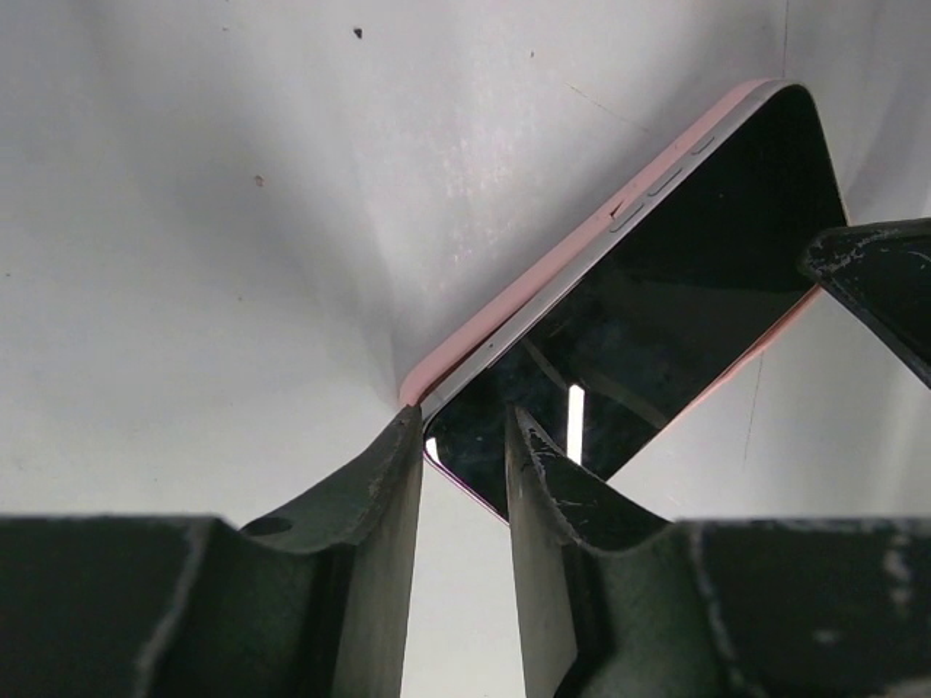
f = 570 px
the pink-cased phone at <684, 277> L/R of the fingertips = Right.
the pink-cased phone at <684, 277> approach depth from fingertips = 0.043 meters.
